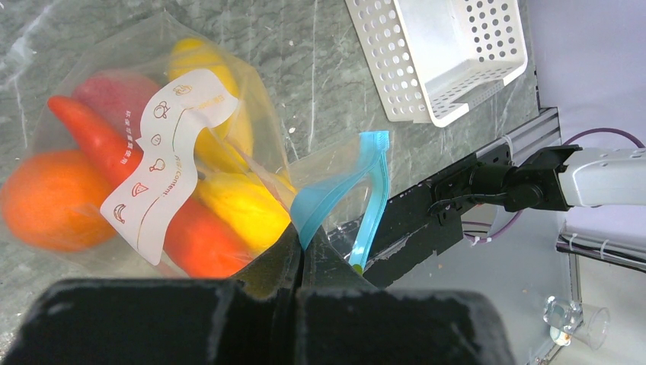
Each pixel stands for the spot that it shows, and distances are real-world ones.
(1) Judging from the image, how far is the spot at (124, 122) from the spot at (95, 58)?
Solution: Estimated: 9.9 centimetres.
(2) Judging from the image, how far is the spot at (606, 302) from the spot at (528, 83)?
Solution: Estimated: 66.0 centimetres.
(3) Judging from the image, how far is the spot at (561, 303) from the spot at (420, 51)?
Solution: Estimated: 64.9 centimetres.
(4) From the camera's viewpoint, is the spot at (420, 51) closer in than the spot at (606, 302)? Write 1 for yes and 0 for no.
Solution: 1
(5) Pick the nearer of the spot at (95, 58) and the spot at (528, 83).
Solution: The nearer one is the spot at (95, 58).
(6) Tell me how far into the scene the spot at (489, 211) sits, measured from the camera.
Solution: It's 57.1 centimetres away.
